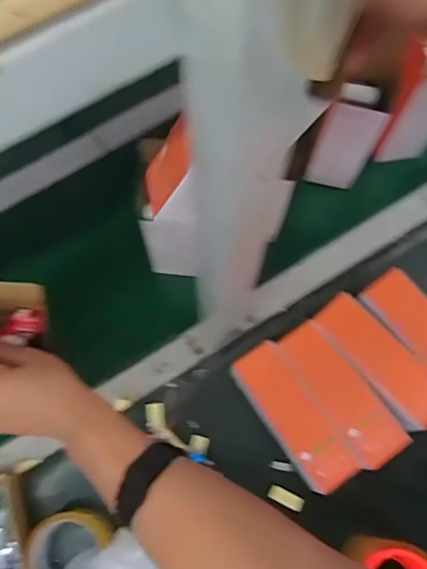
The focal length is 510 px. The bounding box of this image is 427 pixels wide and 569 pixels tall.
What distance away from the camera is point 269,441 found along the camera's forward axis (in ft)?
2.128

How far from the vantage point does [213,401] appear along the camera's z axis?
0.660 metres

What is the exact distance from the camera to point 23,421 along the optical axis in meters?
0.426

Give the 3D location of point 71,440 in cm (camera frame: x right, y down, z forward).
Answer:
(-12.1, 13.3, 42.2)

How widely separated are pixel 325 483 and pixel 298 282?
262 mm

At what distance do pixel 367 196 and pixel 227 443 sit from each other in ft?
1.381

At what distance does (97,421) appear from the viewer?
0.432m

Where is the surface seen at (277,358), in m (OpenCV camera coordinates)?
(0.076, 0.090, 0.610)

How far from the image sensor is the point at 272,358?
61.1 centimetres

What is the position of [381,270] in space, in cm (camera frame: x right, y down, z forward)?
(23.1, -1.9, 71.2)

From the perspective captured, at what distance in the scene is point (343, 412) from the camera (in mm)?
591

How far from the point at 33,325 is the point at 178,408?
227 mm

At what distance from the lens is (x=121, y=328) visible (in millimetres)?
800

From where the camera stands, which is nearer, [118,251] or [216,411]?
[216,411]

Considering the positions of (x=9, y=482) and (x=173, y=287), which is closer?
(x=9, y=482)

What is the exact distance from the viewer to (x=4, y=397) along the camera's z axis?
0.425m

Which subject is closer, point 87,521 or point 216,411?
point 87,521

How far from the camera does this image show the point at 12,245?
741mm

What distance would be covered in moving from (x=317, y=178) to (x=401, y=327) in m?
0.263

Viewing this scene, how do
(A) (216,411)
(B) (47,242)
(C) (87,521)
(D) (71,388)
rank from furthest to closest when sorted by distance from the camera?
(B) (47,242) > (A) (216,411) > (C) (87,521) > (D) (71,388)

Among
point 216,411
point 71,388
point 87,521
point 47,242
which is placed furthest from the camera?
point 47,242

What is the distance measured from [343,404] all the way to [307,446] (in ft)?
0.211

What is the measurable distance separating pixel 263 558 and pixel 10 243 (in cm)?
57.1
